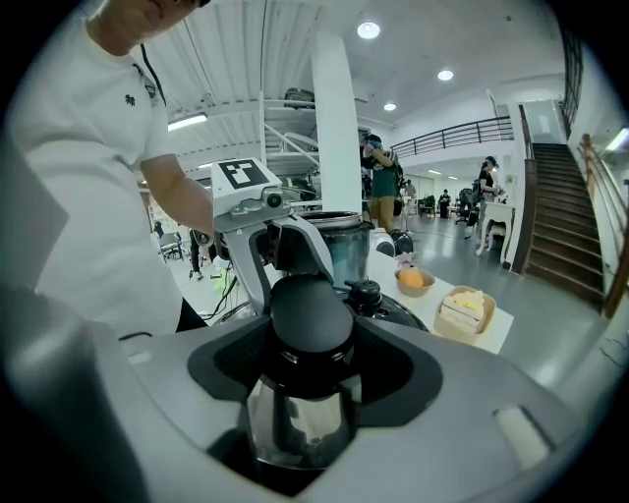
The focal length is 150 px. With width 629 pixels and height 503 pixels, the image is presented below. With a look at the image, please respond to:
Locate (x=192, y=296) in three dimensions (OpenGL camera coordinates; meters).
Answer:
(-1.589, -0.652, -1.546)

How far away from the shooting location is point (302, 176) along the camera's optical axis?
213.4cm

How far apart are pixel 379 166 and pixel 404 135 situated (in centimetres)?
650.5

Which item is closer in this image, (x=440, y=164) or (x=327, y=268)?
(x=327, y=268)

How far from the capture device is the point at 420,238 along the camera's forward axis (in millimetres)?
2540

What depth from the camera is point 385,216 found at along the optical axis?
1.78 m

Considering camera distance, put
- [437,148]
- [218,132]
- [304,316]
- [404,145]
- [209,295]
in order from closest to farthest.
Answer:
[304,316] → [209,295] → [218,132] → [437,148] → [404,145]

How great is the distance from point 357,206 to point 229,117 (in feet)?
10.40

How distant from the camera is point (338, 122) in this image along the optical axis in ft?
3.00

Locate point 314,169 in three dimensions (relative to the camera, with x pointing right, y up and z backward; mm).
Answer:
(-15, 954, -1738)

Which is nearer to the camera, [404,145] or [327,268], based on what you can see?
[327,268]

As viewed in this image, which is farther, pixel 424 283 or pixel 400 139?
pixel 400 139

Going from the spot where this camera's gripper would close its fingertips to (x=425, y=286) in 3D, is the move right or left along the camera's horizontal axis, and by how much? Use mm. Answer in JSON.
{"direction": "right", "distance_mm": 302}

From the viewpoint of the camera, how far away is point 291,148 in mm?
1201

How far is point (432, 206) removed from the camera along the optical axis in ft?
15.44

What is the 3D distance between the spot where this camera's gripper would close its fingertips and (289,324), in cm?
1.5

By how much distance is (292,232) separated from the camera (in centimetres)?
18.8

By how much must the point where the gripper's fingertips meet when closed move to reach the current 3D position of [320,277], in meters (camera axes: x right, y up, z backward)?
(0.013, 0.020, -0.047)

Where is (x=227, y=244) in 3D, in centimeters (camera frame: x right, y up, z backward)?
(-9.1, 0.2, -14.1)

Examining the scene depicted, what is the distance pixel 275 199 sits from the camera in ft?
0.57

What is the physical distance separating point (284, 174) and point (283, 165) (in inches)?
21.97

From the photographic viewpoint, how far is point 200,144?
2.91 metres

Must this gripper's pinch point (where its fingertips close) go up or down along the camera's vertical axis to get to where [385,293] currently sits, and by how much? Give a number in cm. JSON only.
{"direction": "down", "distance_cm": 8.4}

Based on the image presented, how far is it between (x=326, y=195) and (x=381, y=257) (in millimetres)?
693

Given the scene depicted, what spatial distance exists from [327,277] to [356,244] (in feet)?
0.58

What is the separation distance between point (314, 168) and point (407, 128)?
698.2cm

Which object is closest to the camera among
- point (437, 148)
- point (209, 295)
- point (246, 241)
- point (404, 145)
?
point (246, 241)
